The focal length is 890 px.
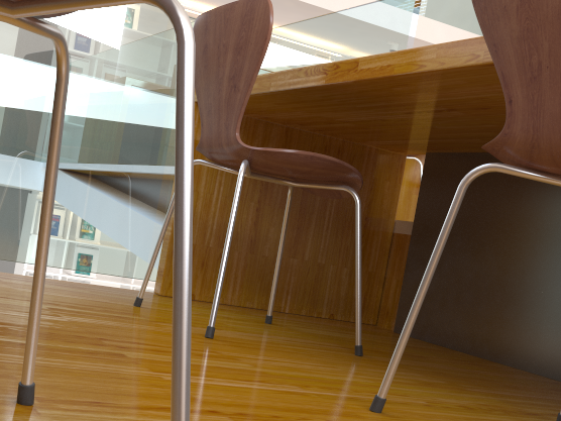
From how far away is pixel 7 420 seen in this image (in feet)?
2.70

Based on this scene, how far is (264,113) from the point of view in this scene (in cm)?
252

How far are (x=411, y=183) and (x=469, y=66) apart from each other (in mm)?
3506

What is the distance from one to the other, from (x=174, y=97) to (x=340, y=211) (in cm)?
63

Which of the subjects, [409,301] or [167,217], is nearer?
[167,217]

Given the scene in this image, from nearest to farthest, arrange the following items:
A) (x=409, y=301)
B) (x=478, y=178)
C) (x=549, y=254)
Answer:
(x=549, y=254), (x=478, y=178), (x=409, y=301)

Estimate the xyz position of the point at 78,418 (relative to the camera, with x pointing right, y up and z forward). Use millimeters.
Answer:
(-203, -209, 883)

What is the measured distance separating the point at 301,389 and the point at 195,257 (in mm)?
1269

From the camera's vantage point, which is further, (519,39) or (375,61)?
(375,61)

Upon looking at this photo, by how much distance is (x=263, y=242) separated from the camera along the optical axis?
8.76 feet

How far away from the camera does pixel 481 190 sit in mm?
2529

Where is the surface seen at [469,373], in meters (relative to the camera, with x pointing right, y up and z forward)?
(0.42, -0.36, 1.99)

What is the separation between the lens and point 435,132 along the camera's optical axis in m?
2.34

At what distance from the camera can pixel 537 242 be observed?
7.60 feet

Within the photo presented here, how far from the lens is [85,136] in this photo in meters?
2.42

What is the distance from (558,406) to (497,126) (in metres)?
0.68

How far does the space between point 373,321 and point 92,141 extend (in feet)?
3.53

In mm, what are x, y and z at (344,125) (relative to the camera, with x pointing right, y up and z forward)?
(175, 233, 2491)

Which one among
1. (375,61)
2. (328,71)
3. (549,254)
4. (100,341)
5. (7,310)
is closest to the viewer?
(100,341)

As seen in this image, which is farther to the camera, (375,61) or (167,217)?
(167,217)

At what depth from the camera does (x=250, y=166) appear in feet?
6.33

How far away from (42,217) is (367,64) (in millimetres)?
1062

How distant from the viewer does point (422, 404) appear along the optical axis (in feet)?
4.61
